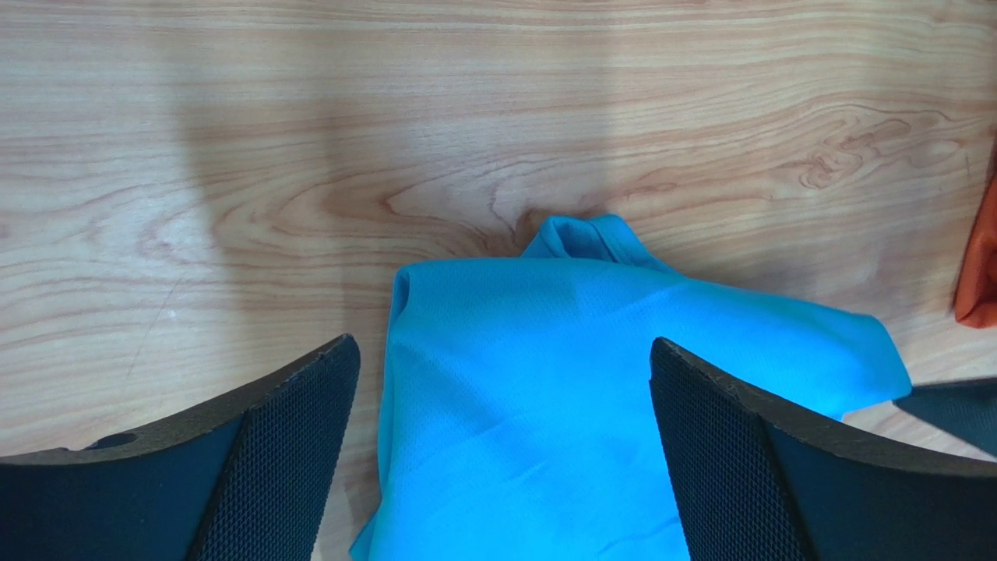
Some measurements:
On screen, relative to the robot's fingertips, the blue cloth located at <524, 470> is lower.
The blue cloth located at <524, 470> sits 2.9 in from the gripper's fingertips.
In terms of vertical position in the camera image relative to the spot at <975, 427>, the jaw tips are further up.
